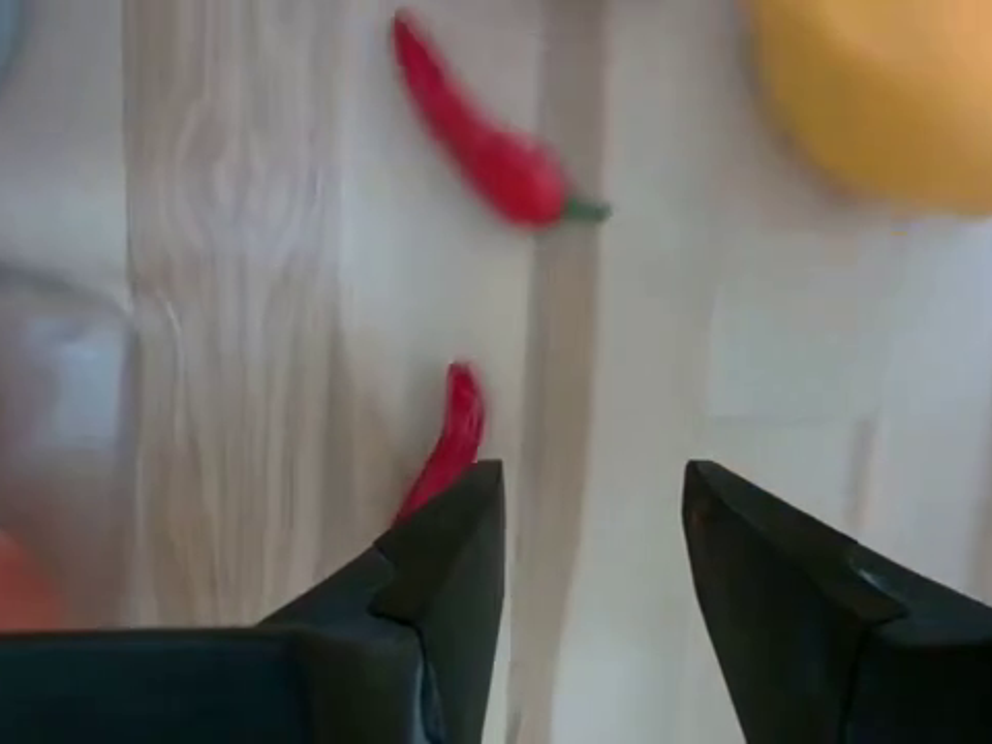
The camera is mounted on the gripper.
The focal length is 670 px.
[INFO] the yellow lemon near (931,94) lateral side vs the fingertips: right
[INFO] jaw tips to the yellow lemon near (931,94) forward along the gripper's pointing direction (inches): 1.0
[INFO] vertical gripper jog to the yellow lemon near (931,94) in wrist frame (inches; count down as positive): -2.5
